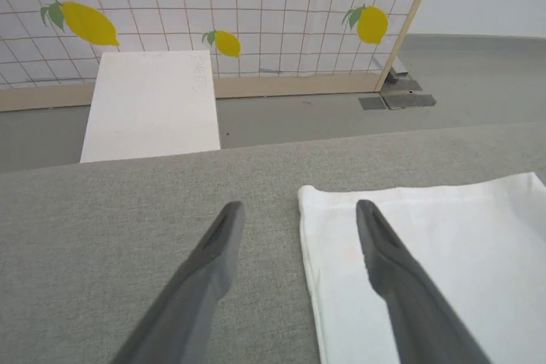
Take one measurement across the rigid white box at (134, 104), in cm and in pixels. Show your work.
Actual span ~ 21.9 cm
Endpoints: (90, 108), (214, 97)
Apparent span = sqrt((214 - 90)**2 + (108 - 97)**2) = 124 px
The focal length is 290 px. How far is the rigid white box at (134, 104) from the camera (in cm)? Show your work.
Distance = focal length * actual span / apparent span = 290 * 21.9 / 124 = 51.2 cm
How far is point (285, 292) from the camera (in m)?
0.176
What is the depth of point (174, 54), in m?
0.605
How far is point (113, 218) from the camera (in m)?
0.193
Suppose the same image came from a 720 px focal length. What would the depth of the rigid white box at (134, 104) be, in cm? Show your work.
Distance = focal length * actual span / apparent span = 720 * 21.9 / 124 = 127.2 cm
